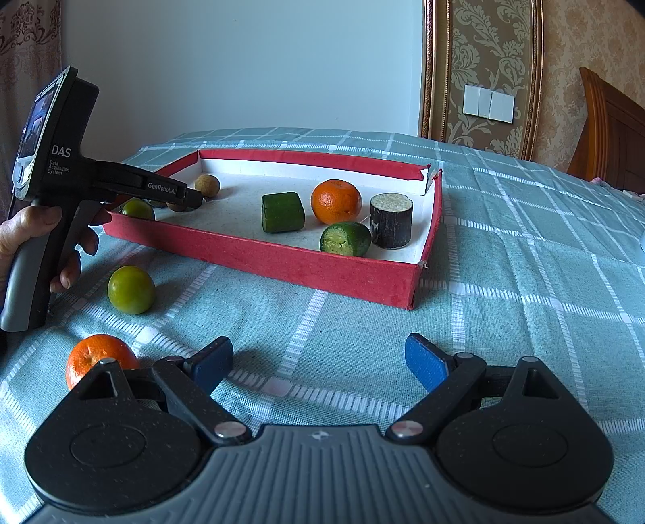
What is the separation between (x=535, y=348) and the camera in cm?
15.0

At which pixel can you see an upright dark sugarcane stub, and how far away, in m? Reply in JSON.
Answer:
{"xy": [391, 219], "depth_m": 0.220}

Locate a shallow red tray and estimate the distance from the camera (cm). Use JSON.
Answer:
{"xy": [282, 262], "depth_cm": 19.2}

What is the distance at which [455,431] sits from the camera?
0.171ft

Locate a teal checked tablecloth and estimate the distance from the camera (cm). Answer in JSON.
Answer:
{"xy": [524, 262], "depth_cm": 22.3}

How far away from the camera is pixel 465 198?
32.6 centimetres

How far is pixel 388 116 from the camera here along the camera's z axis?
0.807 meters

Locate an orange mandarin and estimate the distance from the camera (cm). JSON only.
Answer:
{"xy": [336, 201], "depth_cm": 24.4}

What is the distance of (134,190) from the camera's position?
17.9 cm

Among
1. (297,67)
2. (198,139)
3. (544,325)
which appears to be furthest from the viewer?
(297,67)

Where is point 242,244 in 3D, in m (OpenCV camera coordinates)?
(-0.051, -0.016, 0.195)

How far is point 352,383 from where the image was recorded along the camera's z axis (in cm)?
14.4

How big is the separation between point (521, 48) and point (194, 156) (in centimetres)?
93.4

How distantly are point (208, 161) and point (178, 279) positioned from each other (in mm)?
244

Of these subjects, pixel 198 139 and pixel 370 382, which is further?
pixel 198 139

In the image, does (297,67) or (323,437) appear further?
(297,67)

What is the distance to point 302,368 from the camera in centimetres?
15.2

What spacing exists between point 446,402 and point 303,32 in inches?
36.55

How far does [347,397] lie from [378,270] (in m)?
0.074

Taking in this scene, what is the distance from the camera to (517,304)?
0.183 meters

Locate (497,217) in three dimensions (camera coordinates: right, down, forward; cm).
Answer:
(19.8, -5.8, 29.3)
